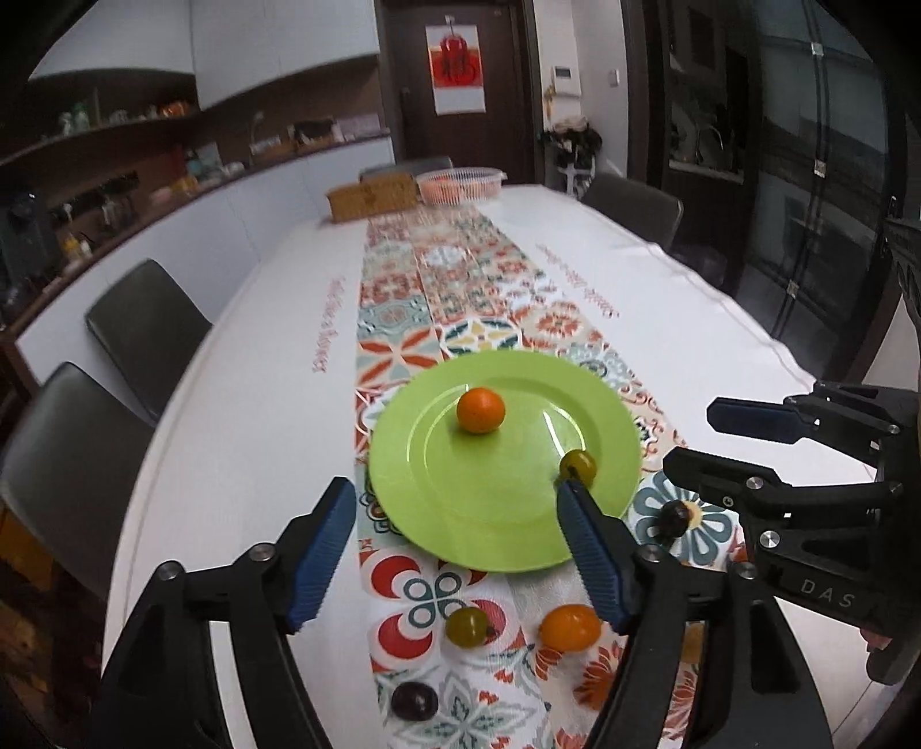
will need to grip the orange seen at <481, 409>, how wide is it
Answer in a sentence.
To fit around the orange seen at <481, 409>, the fingers should spread 0.040 meters.
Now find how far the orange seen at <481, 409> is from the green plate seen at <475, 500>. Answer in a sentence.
A string stretched from the green plate seen at <475, 500> to the orange seen at <481, 409> would measure 0.073 meters.
